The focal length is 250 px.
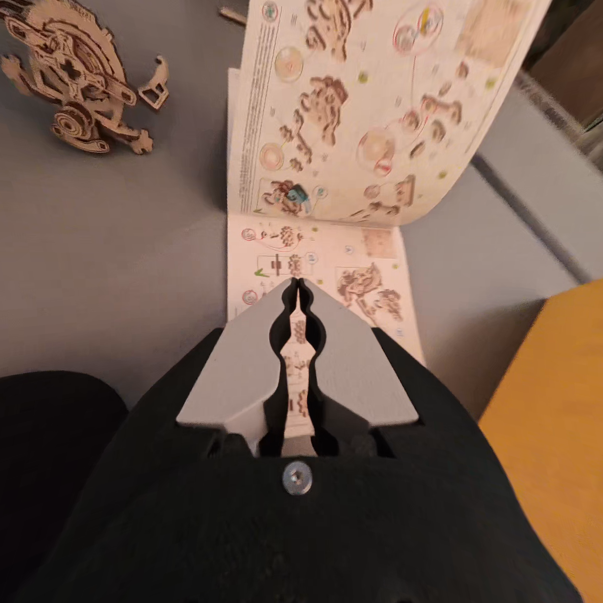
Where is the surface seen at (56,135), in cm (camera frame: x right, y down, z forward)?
(-15.7, -10.6, 16.2)

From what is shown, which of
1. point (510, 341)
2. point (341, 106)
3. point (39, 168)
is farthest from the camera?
point (510, 341)

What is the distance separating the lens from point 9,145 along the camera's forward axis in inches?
6.49

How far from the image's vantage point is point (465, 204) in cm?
24.9

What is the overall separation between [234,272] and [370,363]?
0.404 feet

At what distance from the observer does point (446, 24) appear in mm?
125

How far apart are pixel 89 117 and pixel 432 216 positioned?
0.265 m

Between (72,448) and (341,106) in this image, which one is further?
(341,106)

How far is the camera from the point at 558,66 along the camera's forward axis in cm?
166.5

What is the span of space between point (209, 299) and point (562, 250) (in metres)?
0.350

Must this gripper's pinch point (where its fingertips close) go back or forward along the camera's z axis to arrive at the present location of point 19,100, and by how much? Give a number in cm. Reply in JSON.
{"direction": "forward", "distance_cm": 2.1}

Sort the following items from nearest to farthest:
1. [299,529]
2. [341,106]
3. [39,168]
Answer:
[299,529], [341,106], [39,168]

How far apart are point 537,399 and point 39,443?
0.889 ft

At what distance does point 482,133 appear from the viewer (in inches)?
6.09

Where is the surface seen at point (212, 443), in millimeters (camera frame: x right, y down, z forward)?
(-21, 34, 60)

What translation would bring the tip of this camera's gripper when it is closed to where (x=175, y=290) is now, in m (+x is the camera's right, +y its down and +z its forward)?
(-0.080, 0.006, 0.011)

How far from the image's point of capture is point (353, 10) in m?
0.119

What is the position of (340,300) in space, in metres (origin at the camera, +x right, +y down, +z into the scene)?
(0.029, -0.001, 0.188)

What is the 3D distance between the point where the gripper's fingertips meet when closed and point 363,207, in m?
0.079

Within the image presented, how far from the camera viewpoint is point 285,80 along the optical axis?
0.133 metres

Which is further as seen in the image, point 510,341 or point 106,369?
point 510,341

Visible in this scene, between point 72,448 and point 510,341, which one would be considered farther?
point 510,341

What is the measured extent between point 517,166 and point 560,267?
0.123 m

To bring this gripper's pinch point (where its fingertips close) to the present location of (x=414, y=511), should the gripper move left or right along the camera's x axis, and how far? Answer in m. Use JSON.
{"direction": "right", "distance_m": 0.022}

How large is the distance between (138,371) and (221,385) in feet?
0.341

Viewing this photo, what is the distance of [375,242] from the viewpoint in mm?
209

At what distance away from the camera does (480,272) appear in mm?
228
